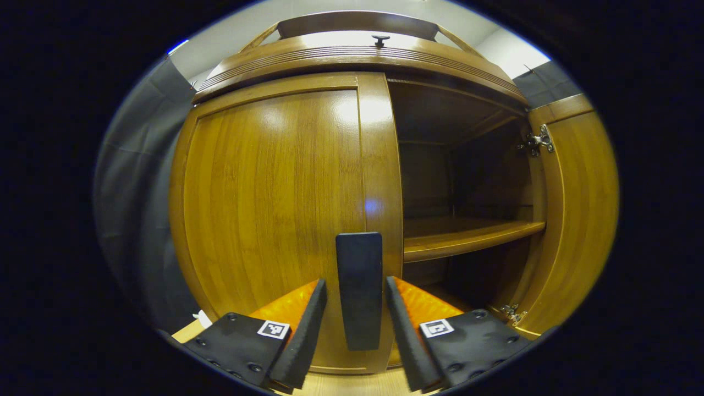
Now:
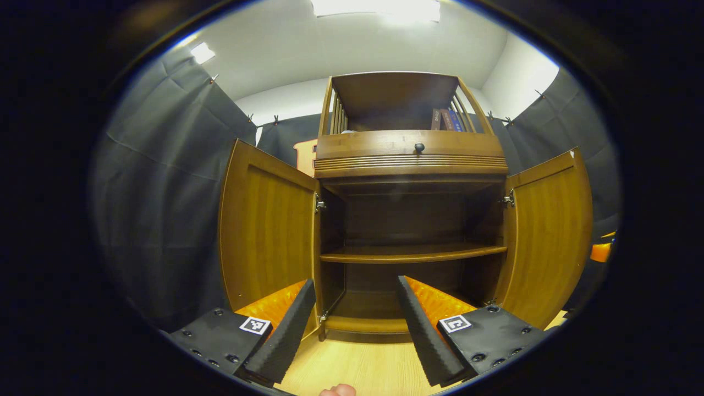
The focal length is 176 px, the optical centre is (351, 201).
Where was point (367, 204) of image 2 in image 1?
hidden
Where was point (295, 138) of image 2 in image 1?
hidden
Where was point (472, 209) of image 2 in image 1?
[463, 168]
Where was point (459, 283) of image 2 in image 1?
[444, 272]
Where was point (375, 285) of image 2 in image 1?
hidden
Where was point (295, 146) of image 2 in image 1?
hidden
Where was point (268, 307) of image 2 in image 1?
on the gripper
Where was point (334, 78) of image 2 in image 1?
[281, 19]
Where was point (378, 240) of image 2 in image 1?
hidden
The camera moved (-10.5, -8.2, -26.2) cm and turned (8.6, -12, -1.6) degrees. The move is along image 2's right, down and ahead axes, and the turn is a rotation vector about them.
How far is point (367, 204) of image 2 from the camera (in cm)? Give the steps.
Match in image 1: hidden, so can't triangulate
Estimated depth ≈ 87.5 cm
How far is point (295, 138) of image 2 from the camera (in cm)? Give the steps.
Match in image 1: hidden, so can't triangulate
Estimated depth ≈ 126.1 cm
